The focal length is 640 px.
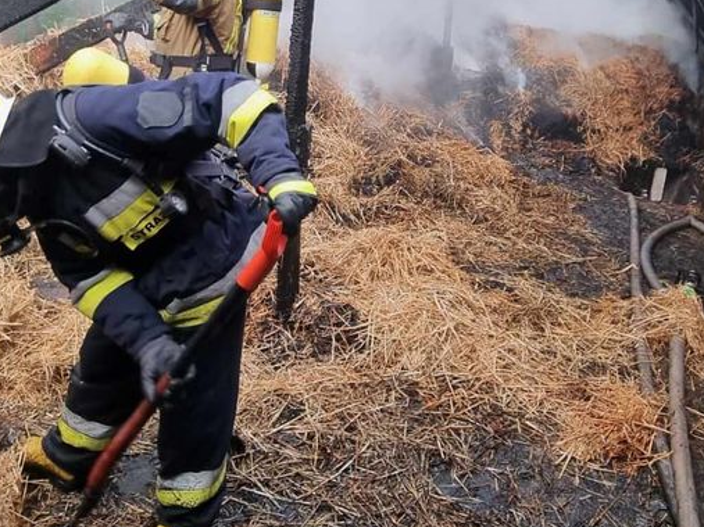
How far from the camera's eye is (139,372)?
2.62m

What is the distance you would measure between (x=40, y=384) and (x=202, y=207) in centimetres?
192

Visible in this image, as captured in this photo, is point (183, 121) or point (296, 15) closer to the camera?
point (183, 121)

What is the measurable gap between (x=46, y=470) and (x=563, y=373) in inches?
109

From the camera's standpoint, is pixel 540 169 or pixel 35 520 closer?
pixel 35 520

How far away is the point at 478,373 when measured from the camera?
393 centimetres

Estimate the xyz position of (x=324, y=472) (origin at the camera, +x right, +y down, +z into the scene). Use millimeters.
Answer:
(-130, 941, 3288)

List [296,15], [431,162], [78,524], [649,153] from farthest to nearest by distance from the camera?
[649,153] > [431,162] > [296,15] > [78,524]

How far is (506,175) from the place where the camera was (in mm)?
6806

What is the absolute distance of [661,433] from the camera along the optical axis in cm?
349

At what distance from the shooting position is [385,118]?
758cm

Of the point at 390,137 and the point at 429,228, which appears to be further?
the point at 390,137

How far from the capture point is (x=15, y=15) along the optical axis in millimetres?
3459

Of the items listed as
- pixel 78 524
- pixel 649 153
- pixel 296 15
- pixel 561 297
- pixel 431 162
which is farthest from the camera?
pixel 649 153

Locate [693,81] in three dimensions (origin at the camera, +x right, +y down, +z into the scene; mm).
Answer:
(5116, -2774, 9207)

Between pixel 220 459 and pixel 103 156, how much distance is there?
1330 mm

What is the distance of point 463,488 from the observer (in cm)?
325

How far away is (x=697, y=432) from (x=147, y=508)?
2799 millimetres

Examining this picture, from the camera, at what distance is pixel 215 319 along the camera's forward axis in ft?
7.91

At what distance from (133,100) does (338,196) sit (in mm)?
3533

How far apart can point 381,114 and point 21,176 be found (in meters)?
5.90

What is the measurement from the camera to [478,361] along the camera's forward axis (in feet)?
13.2

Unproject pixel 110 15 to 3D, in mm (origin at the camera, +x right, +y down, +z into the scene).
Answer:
(-2054, -2124, 5153)
